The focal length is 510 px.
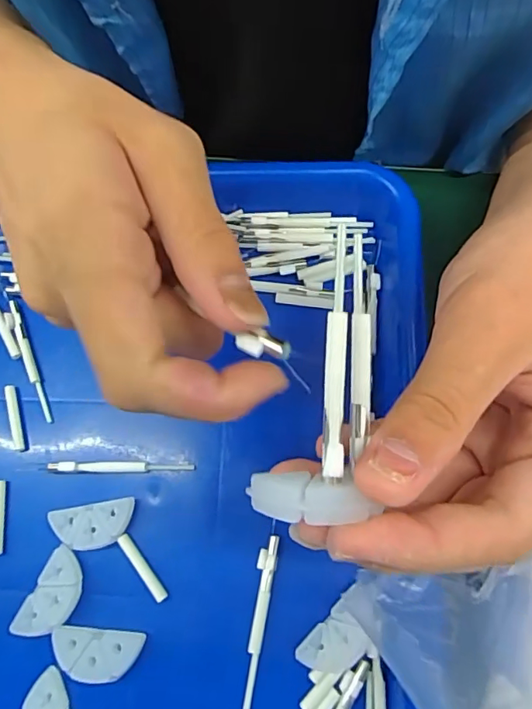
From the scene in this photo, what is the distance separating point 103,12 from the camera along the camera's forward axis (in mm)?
209

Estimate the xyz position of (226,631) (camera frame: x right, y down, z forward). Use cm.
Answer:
(-1.7, 12.0, 22.0)

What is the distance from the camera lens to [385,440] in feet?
0.431

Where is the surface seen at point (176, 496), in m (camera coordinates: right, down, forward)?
(-0.042, 0.067, 0.240)

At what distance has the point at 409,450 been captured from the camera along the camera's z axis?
4.98 inches

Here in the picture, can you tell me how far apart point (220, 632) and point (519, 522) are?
0.482 ft

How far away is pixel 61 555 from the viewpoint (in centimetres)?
23.1

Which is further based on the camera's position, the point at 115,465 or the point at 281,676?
the point at 115,465

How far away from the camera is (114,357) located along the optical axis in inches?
5.31

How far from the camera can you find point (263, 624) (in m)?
0.220

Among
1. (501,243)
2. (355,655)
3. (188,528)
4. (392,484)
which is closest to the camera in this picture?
(392,484)

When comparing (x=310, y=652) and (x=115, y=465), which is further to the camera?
(x=115, y=465)

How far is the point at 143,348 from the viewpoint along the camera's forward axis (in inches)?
5.40

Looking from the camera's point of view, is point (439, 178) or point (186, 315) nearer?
point (186, 315)

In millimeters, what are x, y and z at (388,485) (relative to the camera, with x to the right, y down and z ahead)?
(29, 31, 122)

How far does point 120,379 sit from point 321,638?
148mm

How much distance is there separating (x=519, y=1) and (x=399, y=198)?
88 millimetres

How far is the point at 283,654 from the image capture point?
21.5 centimetres

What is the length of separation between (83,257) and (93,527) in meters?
0.149

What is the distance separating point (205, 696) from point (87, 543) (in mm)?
82

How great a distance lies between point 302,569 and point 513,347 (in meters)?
0.141

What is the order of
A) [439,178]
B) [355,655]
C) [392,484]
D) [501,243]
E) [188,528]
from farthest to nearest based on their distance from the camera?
[439,178]
[188,528]
[355,655]
[501,243]
[392,484]

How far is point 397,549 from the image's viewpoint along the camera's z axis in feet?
0.403
